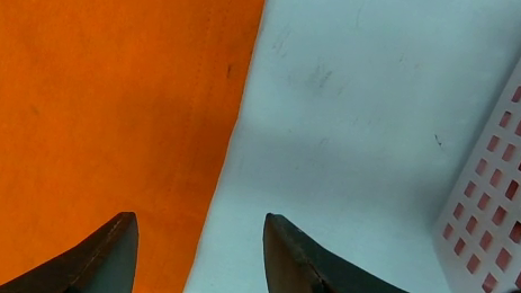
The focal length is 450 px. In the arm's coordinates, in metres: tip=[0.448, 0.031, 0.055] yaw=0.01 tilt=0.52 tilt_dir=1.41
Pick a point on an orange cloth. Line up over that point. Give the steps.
Orange cloth: pixel (48, 46)
Where the gripper would land: (189, 169)
Offset right in the picture ~ -0.054 m
Offset up in the picture ~ 0.054 m
Picture right, in the arm's axes = (cos(yaw), sin(yaw)) = (cos(0.01), sin(0.01)) = (1.000, 0.010)
Picture up, in the arm's axes = (-sin(yaw), cos(yaw)) = (-0.010, 1.000)
Move = offset right * picture right + offset up * picture up = -0.054 * (1.000, 0.010) + 0.054 * (-0.010, 1.000) = (-0.055, 0.053) m
Target = tip + move = (0.448, 0.031) + (-0.055, 0.053) = (0.393, 0.084) m
Distance to move = sqrt((-0.055)**2 + 0.053**2) = 0.076 m
Lined up before the move (within 0.02 m)? 0.076 >= 0.02, so no
